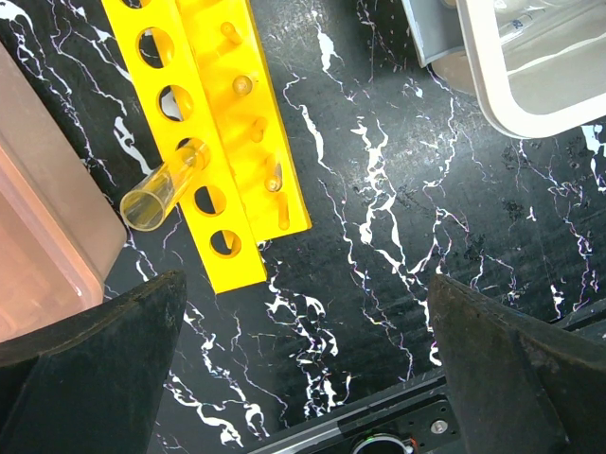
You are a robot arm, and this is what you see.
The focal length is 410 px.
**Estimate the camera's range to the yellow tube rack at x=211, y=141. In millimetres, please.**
Estimated at 255 millimetres.

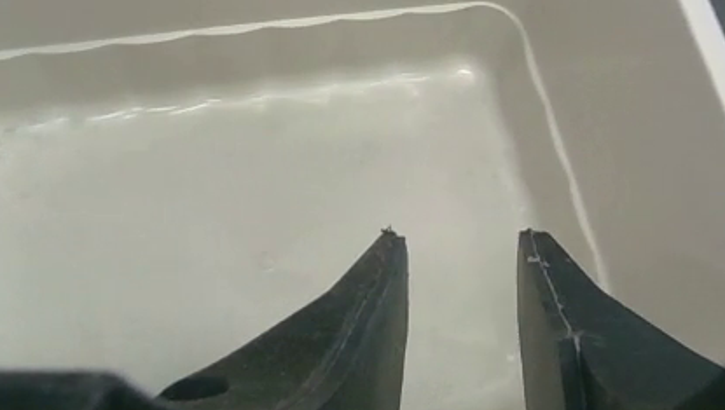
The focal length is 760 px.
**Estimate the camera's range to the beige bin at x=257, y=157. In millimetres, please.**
Estimated at 346 millimetres.

